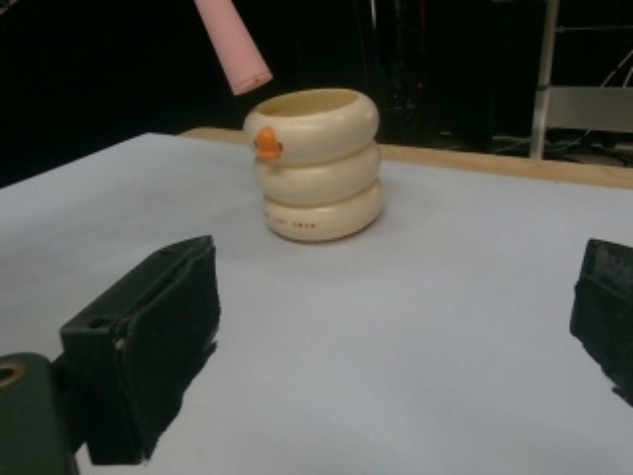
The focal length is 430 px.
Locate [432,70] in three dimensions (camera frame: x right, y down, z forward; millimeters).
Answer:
(534, -770, 1939)

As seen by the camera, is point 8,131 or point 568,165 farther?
point 8,131

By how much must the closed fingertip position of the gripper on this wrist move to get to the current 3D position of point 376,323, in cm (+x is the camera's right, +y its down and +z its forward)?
(1.8, 4.5, 14.2)

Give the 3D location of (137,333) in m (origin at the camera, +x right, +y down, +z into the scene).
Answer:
(-0.027, 0.015, 0.068)

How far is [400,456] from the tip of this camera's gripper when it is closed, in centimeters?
11.4

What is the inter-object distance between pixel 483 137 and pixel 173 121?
117.7 centimetres

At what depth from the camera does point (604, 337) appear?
77 millimetres

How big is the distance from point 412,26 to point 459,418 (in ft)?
6.579

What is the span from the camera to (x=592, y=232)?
0.295 meters

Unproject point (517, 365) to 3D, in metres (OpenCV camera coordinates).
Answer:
(0.102, 0.065, 0.211)

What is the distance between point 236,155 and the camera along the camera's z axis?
55.5cm

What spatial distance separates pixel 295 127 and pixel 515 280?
6.92 inches

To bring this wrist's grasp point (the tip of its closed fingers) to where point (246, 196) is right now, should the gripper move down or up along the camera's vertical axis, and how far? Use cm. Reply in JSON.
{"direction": "up", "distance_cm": 4.7}

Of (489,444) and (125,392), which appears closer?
(125,392)

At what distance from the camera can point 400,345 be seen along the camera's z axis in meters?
0.235

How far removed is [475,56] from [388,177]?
145.9 centimetres

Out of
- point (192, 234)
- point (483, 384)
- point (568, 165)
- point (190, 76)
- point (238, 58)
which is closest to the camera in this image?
point (483, 384)

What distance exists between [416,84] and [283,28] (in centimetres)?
77.7

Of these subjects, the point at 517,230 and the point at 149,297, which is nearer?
the point at 149,297

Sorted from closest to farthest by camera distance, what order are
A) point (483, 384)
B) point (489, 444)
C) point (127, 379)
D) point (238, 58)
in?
point (127, 379)
point (489, 444)
point (483, 384)
point (238, 58)

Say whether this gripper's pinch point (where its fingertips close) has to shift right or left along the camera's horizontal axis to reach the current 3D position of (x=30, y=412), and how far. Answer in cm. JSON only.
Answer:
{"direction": "left", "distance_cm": 5.3}

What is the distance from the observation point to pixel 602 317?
0.077m

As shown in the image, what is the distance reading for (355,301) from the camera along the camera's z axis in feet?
0.894

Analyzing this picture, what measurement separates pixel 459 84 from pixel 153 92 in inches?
48.90

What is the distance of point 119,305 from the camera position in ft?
0.231

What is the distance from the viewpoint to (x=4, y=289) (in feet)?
1.151

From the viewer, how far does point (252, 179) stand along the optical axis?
1.566 feet
